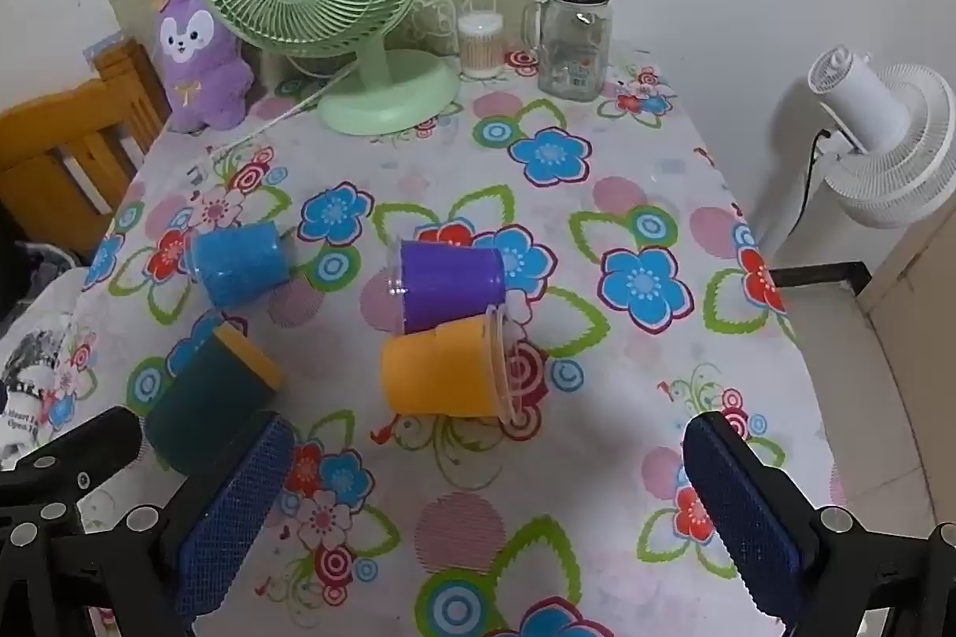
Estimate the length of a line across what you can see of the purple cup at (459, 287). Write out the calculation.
True size ~ 8.0 cm
Opposite edges: (391, 287), (505, 287)
Size in pixels = 505 - 391 = 114 px
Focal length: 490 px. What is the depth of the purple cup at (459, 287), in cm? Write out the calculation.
Depth = focal length * true size / size in pixels = 490 * 8.0 / 114 = 34.4 cm
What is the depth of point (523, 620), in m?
0.252
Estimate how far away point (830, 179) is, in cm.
63.2
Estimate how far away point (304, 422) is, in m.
0.339
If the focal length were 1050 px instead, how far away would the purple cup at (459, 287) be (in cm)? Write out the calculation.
Depth = focal length * true size / size in pixels = 1050 * 8.0 / 114 = 73.7 cm
